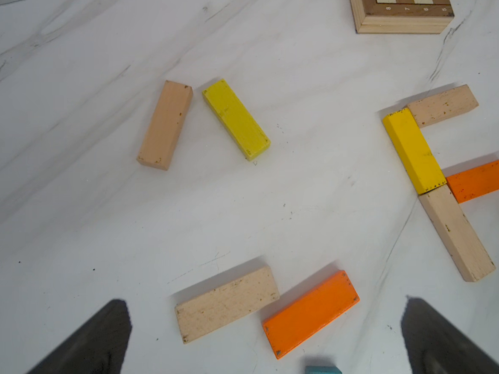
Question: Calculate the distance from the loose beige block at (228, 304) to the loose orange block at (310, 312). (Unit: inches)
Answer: 2.9in

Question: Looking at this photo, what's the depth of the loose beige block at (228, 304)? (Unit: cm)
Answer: 25.2cm

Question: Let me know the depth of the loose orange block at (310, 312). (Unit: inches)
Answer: 10.1in

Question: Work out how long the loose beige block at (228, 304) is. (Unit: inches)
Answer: 3.5in

